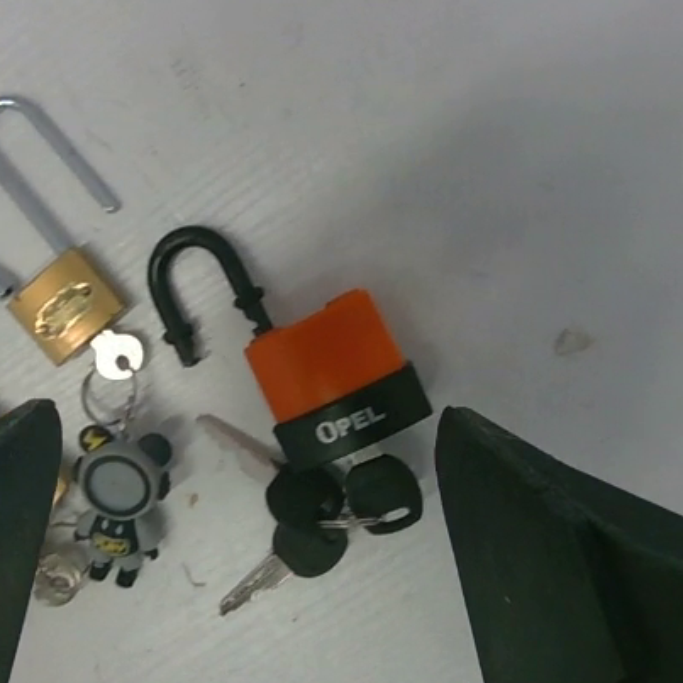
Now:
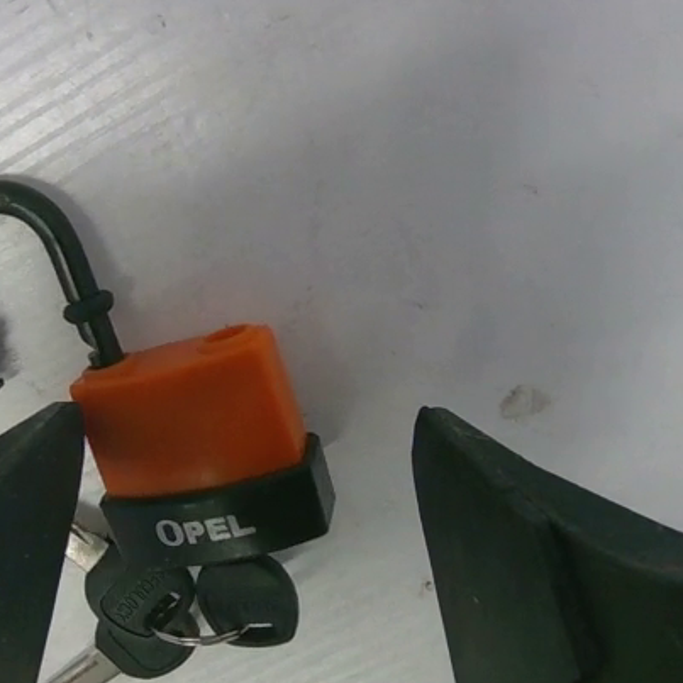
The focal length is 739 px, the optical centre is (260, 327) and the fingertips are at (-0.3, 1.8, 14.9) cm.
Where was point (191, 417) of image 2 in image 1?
[320, 353]
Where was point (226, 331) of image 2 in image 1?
[339, 296]
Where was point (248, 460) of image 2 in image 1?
[365, 372]
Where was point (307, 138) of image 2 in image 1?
[386, 170]
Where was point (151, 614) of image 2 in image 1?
[309, 510]
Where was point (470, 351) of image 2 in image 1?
[522, 306]
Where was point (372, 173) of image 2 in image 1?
[431, 189]
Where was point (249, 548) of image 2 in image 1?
[381, 432]
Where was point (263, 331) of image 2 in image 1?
[364, 293]
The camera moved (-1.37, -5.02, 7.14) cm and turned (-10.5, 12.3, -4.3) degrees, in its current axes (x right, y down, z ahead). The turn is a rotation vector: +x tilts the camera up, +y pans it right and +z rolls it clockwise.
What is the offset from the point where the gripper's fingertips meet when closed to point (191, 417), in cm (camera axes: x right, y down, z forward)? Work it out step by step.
Same point in image 1: (320, 353)
Lens distortion: small
Without the rotation = (320, 353) rotated by (10.5, -12.3, 4.3) degrees = (163, 215)
Parallax in y = 215 − 417 = -202 px
Pixels from centre = 215 − 327 = -112 px
Depth = (focal length × move down − pixels from centre × move ahead) ÷ parallax = (739 × (-5.02) − (-112) × 7.14) ÷ (-202) = (-3709.78 − (-799.68)) ÷ (-202) = -2910.1 ÷ (-202) = 14.4 cm
Right of the camera = (x − centre x) × depth ÷ focal length = (191 − 260) × 14.4 ÷ 739 = -1.3 cm
Down from the camera = (y − centre y) × depth ÷ focal length = (417 − 327) × 14.4 ÷ 739 = 1.8 cm
Offset = (right, down, depth) − fingertips = (-1.3, 1.8, 14.4) − (-0.3, 1.8, 14.9) = (-1.0, 0.0, -0.5) cm
Would the fingertips close on that exact spot? yes
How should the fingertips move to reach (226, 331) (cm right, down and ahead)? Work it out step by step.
Same point in image 1: (339, 296)
Lens distortion: small
Without the rotation = (339, 296) rotated by (10.5, -12.3, 4.3) degrees = (187, 158)
Parallax in y = 158 − 331 = -173 px
Pixels from centre = 158 − 327 = -169 px
Depth = (focal length × move down − pixels from centre × move ahead) ÷ parallax = (739 × (-5.02) − (-169) × 7.14) ÷ (-173) = (-3709.78 − (-1206.66)) ÷ (-173) = -2503.12 ÷ (-173) = 14.5 cm
Right of the camera = (x − centre x) × depth ÷ focal length = (226 − 260) × 14.5 ÷ 739 = -0.7 cm
Down from the camera = (y − centre y) × depth ÷ focal length = (331 − 327) × 14.5 ÷ 739 = 0.1 cm
Offset = (right, down, depth) − fingertips = (-0.7, 0.1, 14.5) − (-0.3, 1.8, 14.9) = (-0.4, -1.7, -0.4) cm
Would the fingertips close on that exact spot? maybe
